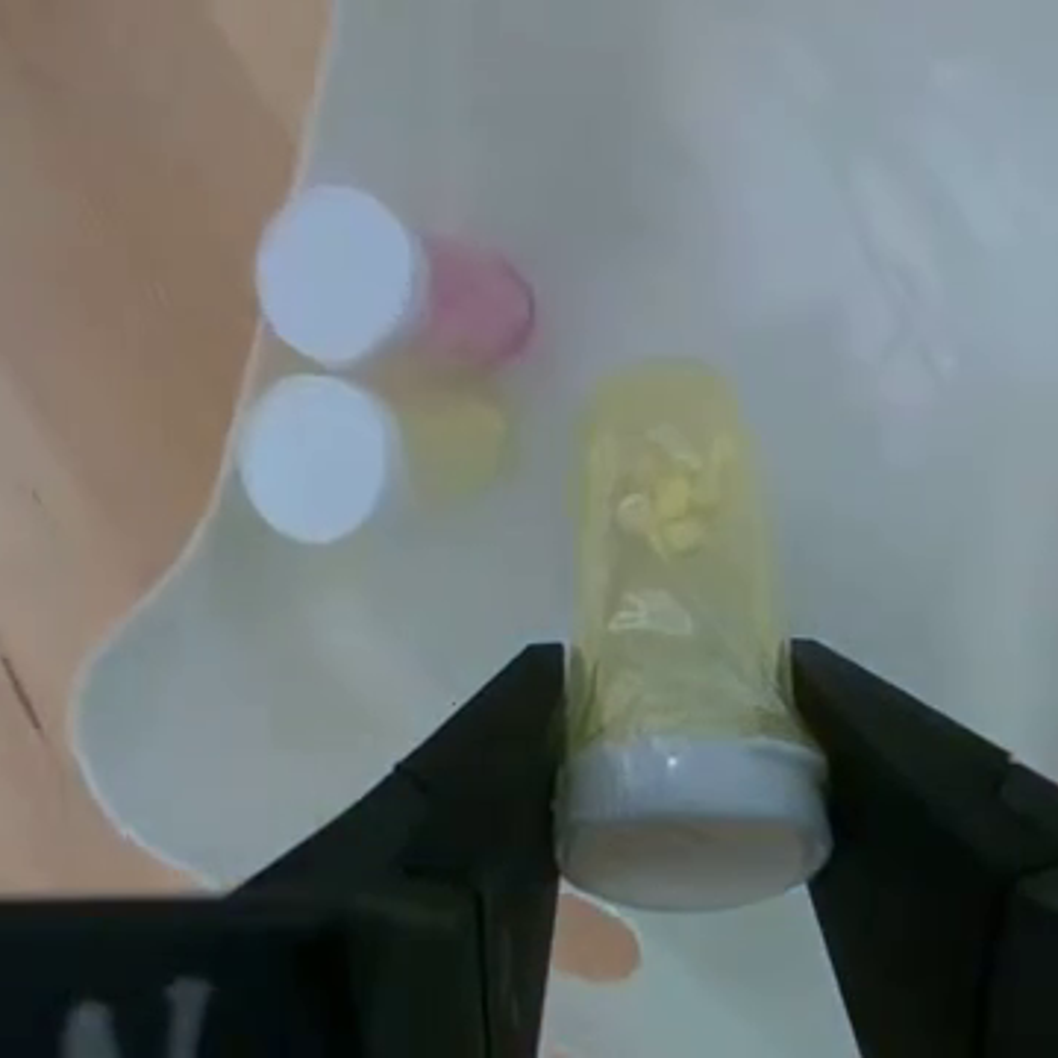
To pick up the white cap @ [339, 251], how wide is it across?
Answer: 2.6 centimetres
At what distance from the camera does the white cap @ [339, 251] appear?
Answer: 14.2 centimetres
